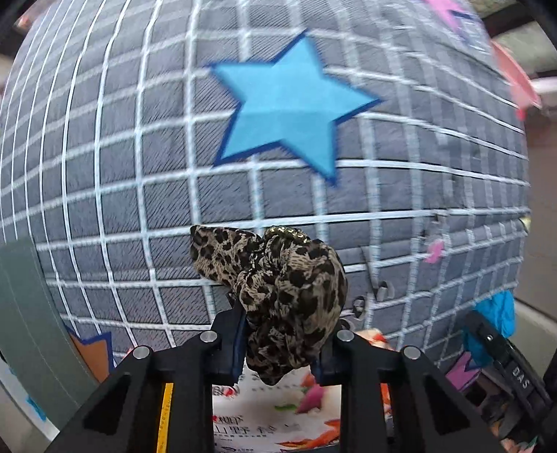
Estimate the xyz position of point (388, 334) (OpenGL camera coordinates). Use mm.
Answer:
(101, -97, -171)

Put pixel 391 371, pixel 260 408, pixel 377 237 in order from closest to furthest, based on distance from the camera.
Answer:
1. pixel 391 371
2. pixel 260 408
3. pixel 377 237

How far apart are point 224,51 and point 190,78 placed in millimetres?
33

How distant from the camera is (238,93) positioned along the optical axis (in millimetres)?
133

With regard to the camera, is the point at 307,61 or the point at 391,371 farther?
the point at 307,61

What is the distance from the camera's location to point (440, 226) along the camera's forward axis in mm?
160

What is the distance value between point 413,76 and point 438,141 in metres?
0.06

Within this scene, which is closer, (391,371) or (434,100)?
(391,371)

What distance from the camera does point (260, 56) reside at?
0.425 ft

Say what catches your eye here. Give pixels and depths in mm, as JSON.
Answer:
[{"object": "grey grid-patterned bedspread", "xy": [134, 170], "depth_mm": 132}, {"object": "blue star", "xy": [289, 107], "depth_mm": 138}, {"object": "scrunchie", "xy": [281, 298], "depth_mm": 72}]

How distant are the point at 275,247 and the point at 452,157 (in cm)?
18.5

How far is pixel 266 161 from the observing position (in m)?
0.14

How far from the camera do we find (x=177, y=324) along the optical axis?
150mm

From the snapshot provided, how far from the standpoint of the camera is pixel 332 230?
15.1 centimetres

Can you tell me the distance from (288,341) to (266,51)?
0.18 m

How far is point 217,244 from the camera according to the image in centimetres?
11.8

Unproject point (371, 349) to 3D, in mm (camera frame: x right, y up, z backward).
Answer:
(34, -44, -68)

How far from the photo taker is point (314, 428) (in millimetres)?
101
